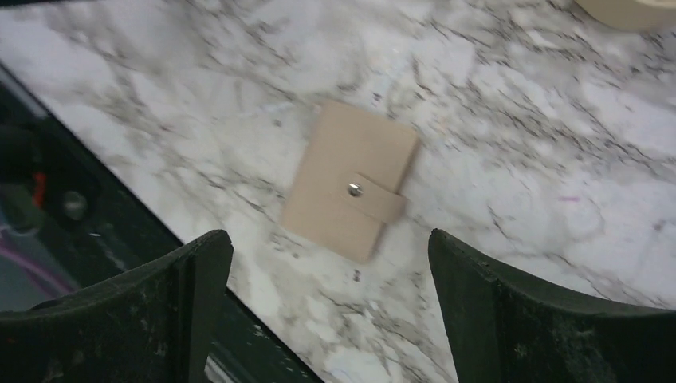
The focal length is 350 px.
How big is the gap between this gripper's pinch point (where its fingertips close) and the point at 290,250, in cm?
14.7

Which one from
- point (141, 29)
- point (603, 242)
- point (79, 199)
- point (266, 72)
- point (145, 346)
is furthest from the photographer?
point (79, 199)

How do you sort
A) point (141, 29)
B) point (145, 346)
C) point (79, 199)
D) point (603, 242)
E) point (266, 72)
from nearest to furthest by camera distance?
point (145, 346)
point (603, 242)
point (266, 72)
point (141, 29)
point (79, 199)

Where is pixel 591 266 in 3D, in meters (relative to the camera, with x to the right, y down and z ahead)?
(0.161, 0.047, 0.219)

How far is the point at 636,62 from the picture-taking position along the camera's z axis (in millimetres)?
201

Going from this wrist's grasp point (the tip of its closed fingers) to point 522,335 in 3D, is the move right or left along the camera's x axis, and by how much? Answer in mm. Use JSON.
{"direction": "right", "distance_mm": 44}

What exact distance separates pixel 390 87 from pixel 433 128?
0.142ft

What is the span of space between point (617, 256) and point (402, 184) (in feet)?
0.46

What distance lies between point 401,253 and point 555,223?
104mm

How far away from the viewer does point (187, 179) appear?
1.037 ft

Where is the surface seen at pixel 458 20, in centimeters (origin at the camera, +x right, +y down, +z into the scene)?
(8.0, -11.6, 23.0)

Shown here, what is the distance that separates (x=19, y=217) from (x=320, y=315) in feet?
1.25

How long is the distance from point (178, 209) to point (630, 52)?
35.8 cm

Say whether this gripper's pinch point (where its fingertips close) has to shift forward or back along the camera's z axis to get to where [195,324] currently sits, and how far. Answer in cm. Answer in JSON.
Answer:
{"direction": "back", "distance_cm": 3.6}

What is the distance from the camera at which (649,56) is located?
0.654ft

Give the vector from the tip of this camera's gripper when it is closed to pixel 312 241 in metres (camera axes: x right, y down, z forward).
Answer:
(-0.016, 0.018, 0.117)

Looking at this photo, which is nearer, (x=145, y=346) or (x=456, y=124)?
(x=145, y=346)

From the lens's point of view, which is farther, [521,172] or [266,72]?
[266,72]

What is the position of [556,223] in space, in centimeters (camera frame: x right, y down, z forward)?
(14.1, 2.0, 22.3)

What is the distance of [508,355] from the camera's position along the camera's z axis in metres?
0.08

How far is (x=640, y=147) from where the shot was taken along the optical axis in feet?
0.67

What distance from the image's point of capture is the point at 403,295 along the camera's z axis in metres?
0.26

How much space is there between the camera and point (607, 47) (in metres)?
0.20

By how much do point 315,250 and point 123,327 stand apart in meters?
0.21

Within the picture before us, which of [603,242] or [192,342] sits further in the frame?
[603,242]

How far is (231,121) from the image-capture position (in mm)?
295

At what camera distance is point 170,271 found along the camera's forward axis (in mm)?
98
